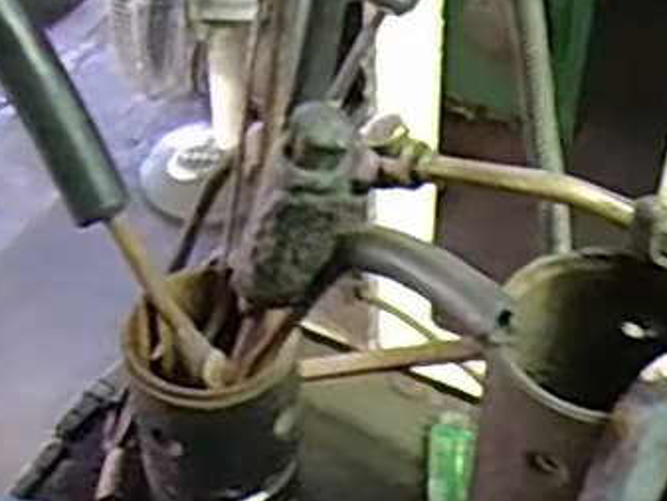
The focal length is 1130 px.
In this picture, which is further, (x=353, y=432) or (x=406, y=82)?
(x=353, y=432)

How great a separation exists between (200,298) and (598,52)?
1.595m

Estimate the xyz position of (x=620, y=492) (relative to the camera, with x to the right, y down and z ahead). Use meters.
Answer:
(0.101, 0.085, 0.397)

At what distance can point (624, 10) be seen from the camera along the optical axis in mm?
1948

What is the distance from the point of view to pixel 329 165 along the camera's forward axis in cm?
39.8

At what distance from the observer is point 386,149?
50.9 cm

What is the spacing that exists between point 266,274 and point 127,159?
1941mm

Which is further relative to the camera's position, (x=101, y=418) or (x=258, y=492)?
(x=101, y=418)

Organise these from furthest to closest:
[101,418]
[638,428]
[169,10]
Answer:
1. [169,10]
2. [101,418]
3. [638,428]

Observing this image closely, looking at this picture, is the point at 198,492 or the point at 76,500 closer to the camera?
the point at 198,492

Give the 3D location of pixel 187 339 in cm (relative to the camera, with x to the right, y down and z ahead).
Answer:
(-7.0, 4.2, 53.8)

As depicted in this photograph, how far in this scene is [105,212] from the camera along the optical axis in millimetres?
497

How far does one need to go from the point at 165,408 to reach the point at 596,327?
191 millimetres

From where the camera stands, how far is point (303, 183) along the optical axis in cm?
39.7

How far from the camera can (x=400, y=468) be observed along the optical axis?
685 millimetres

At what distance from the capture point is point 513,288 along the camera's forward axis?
1.515 ft

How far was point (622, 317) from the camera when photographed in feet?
1.557

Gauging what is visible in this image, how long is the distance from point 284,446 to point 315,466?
0.428ft

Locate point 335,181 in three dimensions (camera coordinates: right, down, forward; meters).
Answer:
(0.001, -0.024, 0.402)

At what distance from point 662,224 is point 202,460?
0.770 ft

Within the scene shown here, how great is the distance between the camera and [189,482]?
54.0cm

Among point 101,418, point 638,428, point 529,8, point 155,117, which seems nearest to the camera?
point 638,428

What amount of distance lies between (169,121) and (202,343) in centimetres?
178.9
